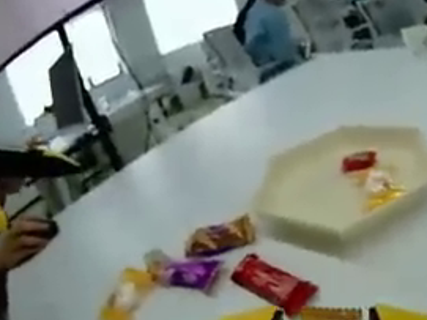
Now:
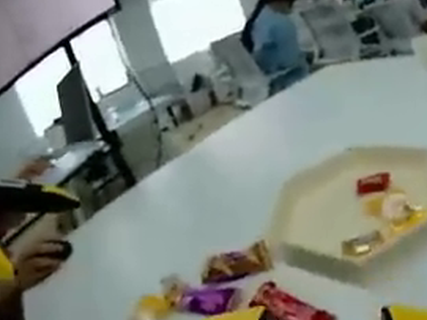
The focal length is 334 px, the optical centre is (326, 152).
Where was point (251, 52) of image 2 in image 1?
[243, 44]
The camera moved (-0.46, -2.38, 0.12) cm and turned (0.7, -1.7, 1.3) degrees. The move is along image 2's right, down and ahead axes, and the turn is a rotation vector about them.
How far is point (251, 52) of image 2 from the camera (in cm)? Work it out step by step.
Match in image 1: (243, 44)
Lens distortion: too large to triangulate
Estimated depth ≈ 202.8 cm
